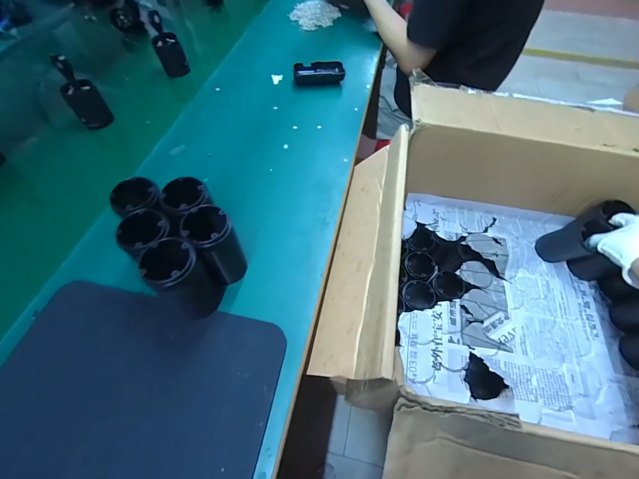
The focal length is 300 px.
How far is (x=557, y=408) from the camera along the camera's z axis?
1.379 feet

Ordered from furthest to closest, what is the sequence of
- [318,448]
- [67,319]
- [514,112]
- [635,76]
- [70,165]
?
[635,76] > [70,165] > [318,448] > [514,112] > [67,319]

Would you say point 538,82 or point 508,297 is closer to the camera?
point 508,297

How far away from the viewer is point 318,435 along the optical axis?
0.892 m

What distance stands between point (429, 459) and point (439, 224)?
1.314 feet

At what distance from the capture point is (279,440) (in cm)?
30.3

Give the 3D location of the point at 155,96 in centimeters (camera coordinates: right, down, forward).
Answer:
(-37.3, -32.6, 67.6)

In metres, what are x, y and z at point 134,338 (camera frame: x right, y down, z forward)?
(-0.322, 0.172, 0.516)

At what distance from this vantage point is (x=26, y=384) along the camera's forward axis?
1.190 ft

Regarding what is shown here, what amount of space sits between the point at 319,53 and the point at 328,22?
16.6cm

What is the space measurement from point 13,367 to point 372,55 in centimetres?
84.4

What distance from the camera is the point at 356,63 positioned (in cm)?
69.3

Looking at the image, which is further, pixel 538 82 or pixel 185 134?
pixel 538 82

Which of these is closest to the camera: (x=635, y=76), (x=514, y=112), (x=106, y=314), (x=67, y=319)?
(x=67, y=319)

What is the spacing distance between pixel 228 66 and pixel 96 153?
77.7 centimetres

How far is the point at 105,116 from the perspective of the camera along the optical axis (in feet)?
1.872

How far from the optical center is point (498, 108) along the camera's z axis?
0.541 metres

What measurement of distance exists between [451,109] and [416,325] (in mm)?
378

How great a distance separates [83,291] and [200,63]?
1.369m

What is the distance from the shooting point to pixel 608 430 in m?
0.408

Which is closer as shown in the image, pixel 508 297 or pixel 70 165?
pixel 508 297

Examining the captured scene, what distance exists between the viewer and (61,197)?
101.7 cm

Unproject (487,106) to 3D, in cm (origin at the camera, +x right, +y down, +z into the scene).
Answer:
(30.8, -24.4, 54.3)
